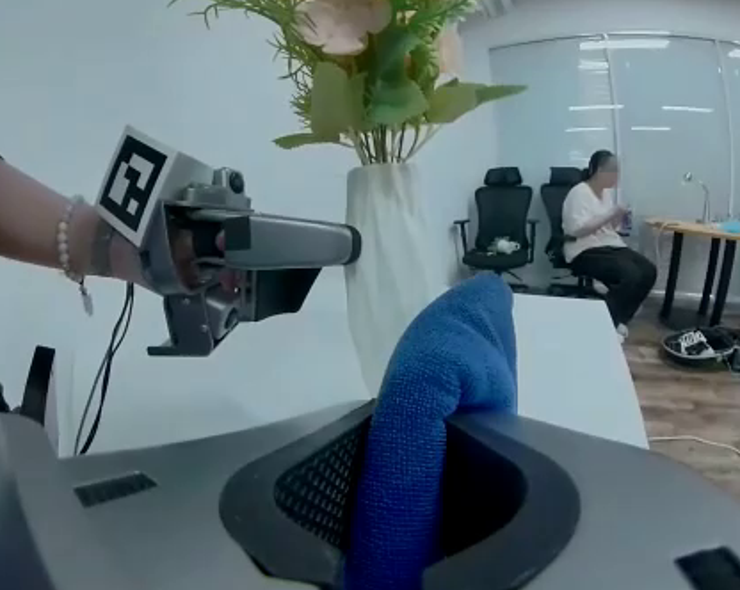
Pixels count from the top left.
Where in the image can you see a person? (605, 235)
What's the spatial distance between the spot at pixel (274, 70) and the spot at pixel (536, 302), in millimetres? Roughly is fine. 1142mm
Check whether the distance from the camera to the spot at pixel (579, 175) exceeds 800mm. Write 1 for yes and 0 for no. 1
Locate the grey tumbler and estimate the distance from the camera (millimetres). Not found
Guess how far the vase is from the lens. (in millimetres) Roughly is fine. 164mm
